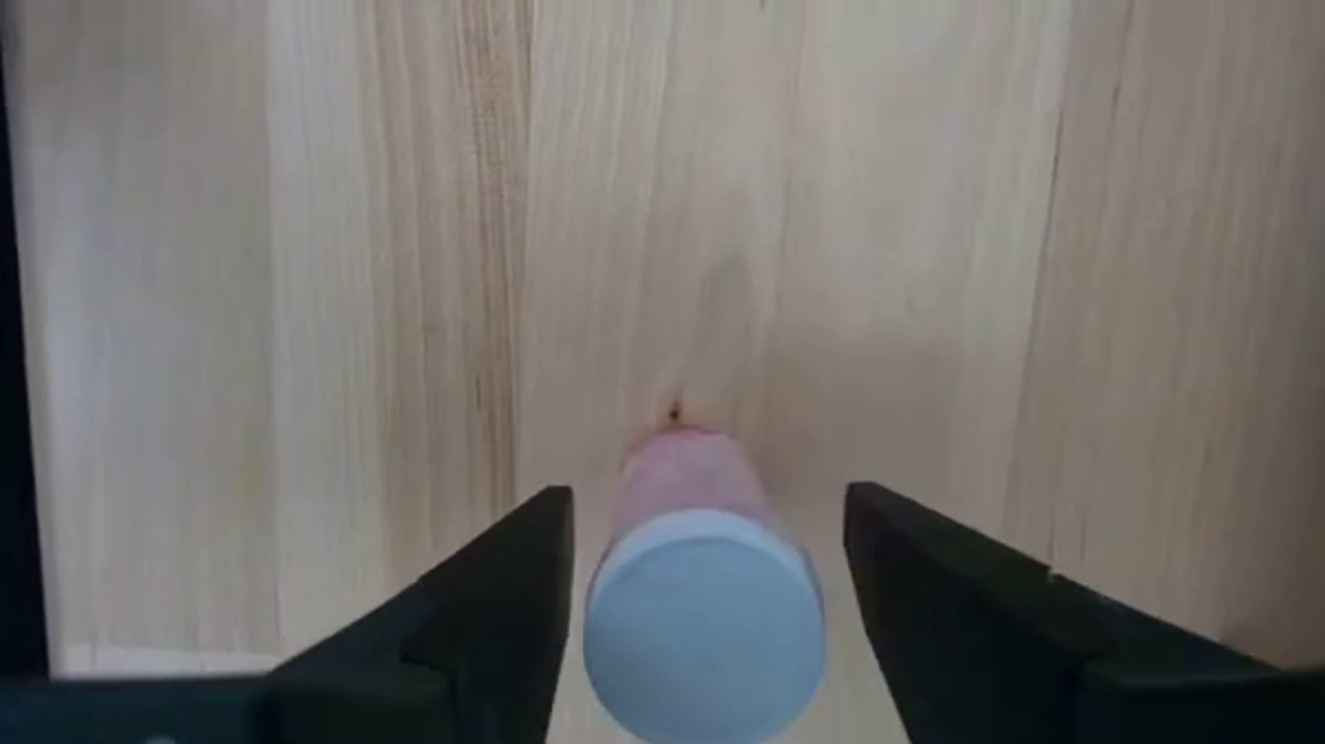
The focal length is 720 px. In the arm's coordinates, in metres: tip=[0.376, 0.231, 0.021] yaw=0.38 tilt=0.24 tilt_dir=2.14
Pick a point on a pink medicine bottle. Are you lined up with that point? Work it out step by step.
Pink medicine bottle: at (698, 608)
Going straight down, the gripper lands at: (717, 521)
Gap right in the image ≈ -0.003 m
Gap up in the image ≈ 0.000 m
Image right, in the arm's axes = (cos(yaw), sin(yaw)) = (cos(0.38), sin(0.38)) = (0.929, 0.371)
Image up, in the arm's axes = (-sin(yaw), cos(yaw)) = (-0.371, 0.929)
Move = gap right * image right + gap up * image up = -0.003 * (0.929, 0.371) + 0.000 * (-0.371, 0.929) = (-0.003, -0.001) m
Target = tip + move = (0.376, 0.231) + (-0.003, -0.001) = (0.373, 0.230) m
Distance to move = sqrt((-0.003)^2 + (-0.001)^2) = 0.003 m
Lined up (within 0.02 m)? 0.003 < 0.02, so yes
